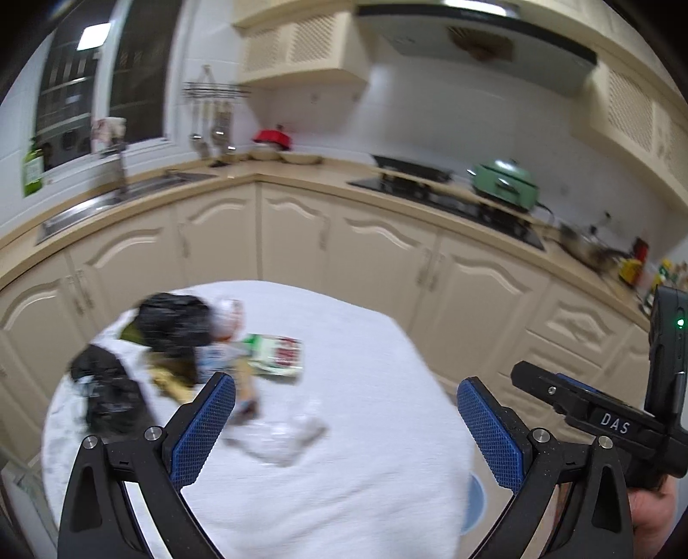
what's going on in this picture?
a black two-fingered gripper is held in front of a table with a white cover and a pile of bags and packets, in a kitchen with cream cabinets.
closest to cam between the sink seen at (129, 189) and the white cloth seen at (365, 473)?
the white cloth
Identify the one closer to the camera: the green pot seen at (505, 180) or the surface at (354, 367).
the surface at (354, 367)
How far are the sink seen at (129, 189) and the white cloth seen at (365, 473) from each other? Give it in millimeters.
1438 mm
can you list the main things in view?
there's a cloth-covered table with black plastic bags, packets and a clear bag on it, plus a sink, a stove, a green pot, a range hood, cabinets and a black gripper.
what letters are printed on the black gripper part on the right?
das, in white
